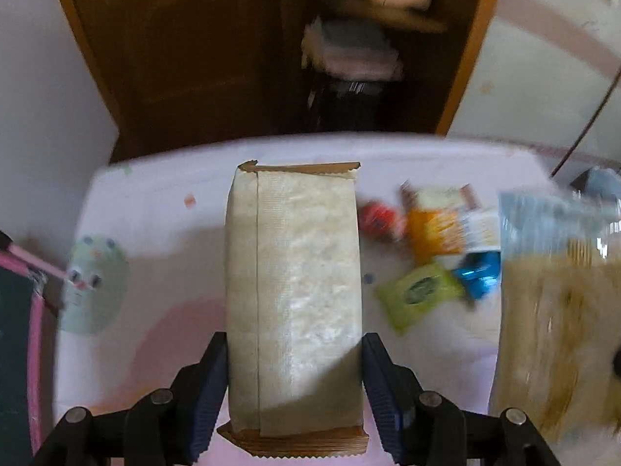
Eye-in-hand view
In reality, the pale cream snack pack is 0.053 meters wide.
Between the table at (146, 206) and the wooden door, the nearer to the camera turns out to be the table.
